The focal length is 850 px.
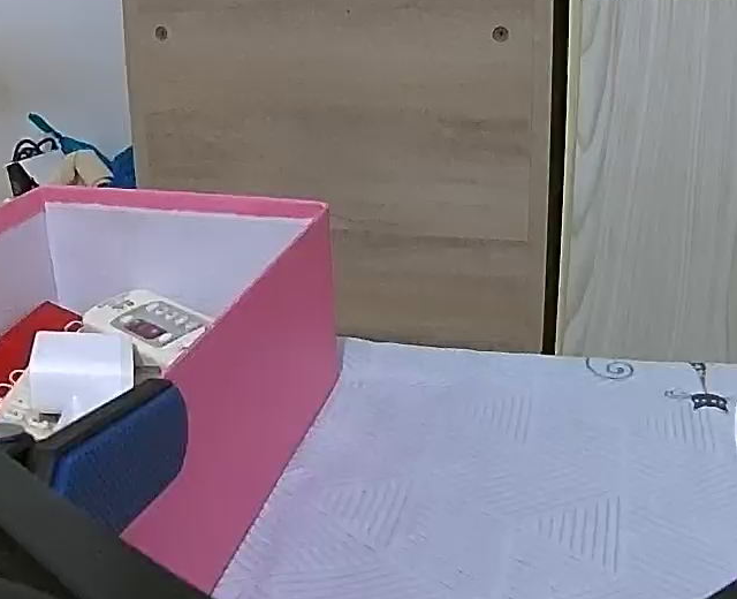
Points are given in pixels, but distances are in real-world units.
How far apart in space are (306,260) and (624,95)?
40.6 cm

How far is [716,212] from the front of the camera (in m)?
0.726

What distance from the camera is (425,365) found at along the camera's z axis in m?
0.521

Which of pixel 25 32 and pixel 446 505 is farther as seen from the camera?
pixel 25 32

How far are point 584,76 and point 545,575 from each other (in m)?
0.496

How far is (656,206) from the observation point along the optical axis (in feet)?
2.421

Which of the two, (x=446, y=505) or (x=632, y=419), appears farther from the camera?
(x=632, y=419)

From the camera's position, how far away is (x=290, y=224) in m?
0.477

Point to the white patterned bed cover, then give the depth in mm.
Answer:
[532,486], 399 mm

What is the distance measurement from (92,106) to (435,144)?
0.727 meters

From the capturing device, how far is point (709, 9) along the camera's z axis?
2.155 feet

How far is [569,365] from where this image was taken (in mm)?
506

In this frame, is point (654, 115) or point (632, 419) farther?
point (654, 115)

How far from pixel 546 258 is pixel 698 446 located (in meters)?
0.416

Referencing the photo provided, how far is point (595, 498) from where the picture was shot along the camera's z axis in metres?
0.386

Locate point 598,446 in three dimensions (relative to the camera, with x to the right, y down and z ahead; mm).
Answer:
(117, 78, 425)

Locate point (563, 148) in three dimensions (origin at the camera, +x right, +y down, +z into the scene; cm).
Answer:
(17.6, -13.6, 74.8)

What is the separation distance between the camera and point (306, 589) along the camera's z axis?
34.4 centimetres
